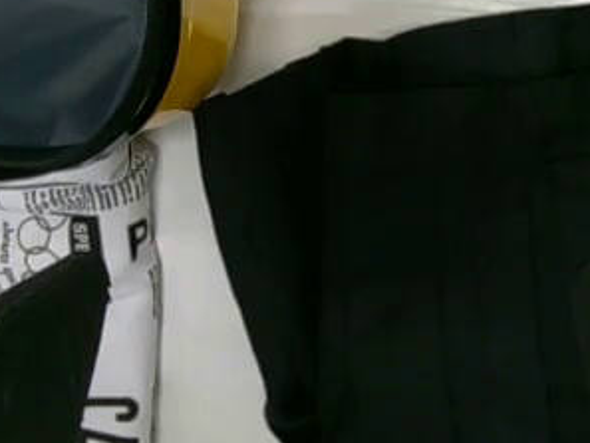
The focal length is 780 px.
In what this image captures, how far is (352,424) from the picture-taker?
36.5 cm

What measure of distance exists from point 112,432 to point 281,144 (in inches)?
7.78

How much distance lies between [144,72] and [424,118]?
0.376 feet

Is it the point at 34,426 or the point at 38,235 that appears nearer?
the point at 34,426

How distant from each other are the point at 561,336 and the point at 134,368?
0.221m

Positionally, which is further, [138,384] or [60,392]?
[138,384]

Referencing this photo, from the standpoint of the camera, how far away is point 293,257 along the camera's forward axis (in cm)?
35.1

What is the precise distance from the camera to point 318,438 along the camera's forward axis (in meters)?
0.379

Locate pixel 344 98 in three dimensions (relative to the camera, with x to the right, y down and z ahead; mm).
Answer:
(20, -50, 314)

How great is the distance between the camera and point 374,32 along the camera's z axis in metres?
0.357

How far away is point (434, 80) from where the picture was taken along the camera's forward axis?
331 mm

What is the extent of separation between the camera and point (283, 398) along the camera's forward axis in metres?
0.386

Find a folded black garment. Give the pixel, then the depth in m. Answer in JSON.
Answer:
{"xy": [537, 225], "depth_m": 0.326}

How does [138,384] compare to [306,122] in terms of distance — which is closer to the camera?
[306,122]

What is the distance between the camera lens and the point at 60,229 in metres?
0.396

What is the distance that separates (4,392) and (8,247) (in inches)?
12.59

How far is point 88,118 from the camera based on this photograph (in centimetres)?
29.9

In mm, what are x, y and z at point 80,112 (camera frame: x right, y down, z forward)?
(-82, -42, 304)
